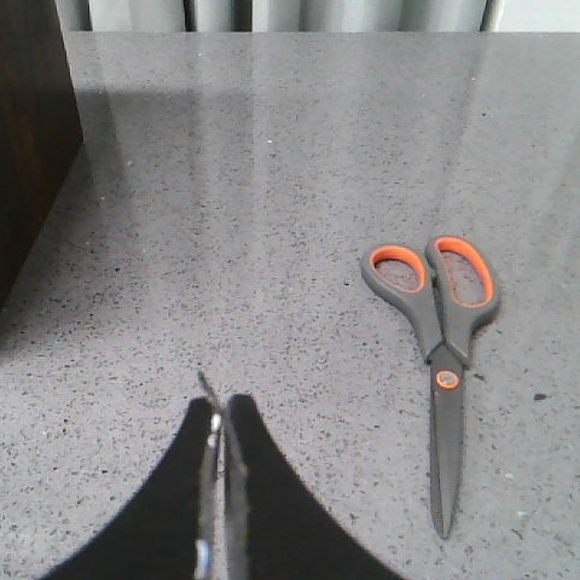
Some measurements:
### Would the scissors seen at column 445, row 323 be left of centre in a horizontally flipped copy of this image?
yes

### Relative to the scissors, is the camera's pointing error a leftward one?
yes

